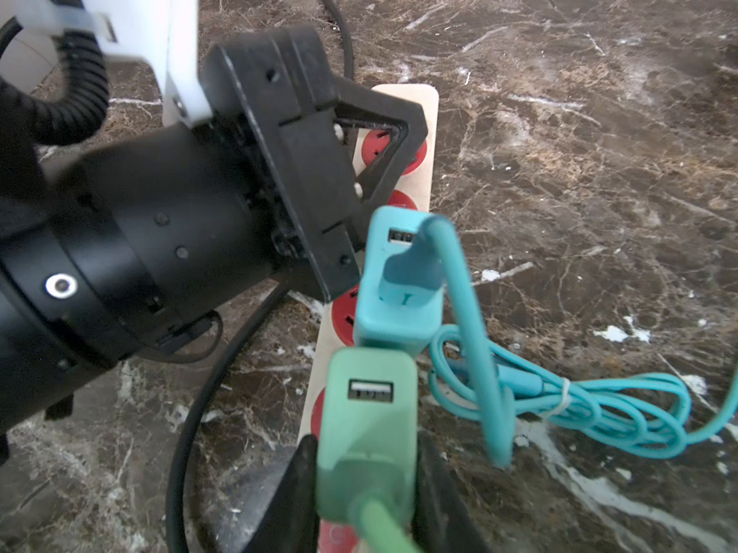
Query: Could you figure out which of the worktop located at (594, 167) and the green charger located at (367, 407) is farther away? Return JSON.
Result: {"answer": "worktop"}
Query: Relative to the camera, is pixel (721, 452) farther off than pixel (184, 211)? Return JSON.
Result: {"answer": true}
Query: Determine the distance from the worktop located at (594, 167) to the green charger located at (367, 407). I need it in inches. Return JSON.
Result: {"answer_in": 7.8}
